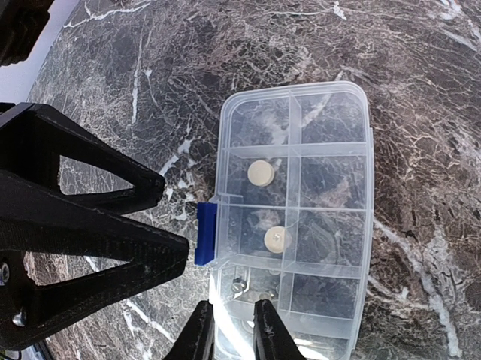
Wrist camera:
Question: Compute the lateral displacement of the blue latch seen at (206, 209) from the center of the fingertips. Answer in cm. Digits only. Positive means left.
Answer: +1.2

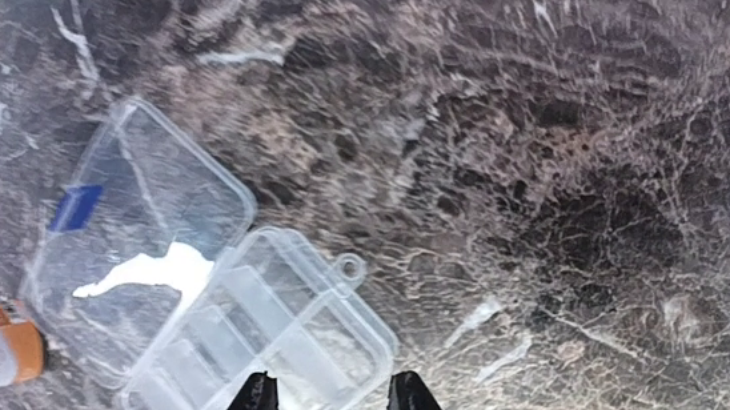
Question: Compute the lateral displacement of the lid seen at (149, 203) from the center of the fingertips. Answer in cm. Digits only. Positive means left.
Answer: +8.1

